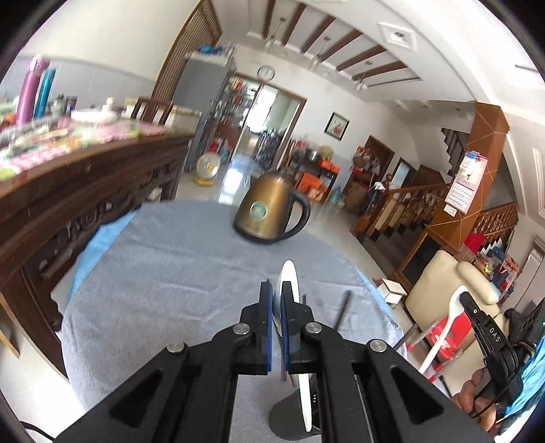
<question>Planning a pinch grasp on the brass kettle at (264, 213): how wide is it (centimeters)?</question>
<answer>20.4 cm</answer>
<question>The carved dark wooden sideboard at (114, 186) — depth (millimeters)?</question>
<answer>384 mm</answer>
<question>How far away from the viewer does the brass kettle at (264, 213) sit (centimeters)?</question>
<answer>60.4 cm</answer>
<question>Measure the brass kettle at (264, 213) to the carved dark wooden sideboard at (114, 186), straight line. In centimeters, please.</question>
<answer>41.8 cm</answer>
